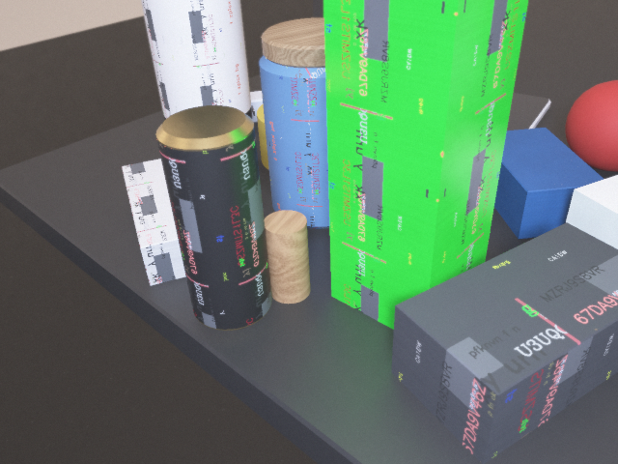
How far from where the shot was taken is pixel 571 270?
316 mm

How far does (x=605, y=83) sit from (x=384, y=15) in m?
0.32

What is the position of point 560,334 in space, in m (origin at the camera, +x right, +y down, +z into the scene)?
(0.122, 0.050, 0.275)

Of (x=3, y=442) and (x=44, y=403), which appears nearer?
(x=3, y=442)

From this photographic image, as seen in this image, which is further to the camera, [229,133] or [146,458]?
[146,458]

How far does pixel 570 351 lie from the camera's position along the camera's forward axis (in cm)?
26.9

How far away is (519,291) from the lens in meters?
0.30

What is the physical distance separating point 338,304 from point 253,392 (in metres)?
0.08

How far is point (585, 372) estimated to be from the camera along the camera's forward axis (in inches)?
11.55

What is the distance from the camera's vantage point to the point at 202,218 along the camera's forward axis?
31.0 centimetres

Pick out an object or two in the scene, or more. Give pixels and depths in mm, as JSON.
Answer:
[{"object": "cylinder", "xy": [288, 255], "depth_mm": 359}, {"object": "can", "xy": [217, 213], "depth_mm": 308}]

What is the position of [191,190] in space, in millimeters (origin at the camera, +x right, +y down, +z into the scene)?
(-62, -22, 301)

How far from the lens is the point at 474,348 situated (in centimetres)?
27.0

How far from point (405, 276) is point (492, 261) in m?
0.05

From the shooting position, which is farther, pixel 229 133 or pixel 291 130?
pixel 291 130

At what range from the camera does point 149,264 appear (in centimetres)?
39.3

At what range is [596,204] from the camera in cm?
37.8

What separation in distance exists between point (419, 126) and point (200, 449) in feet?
4.19
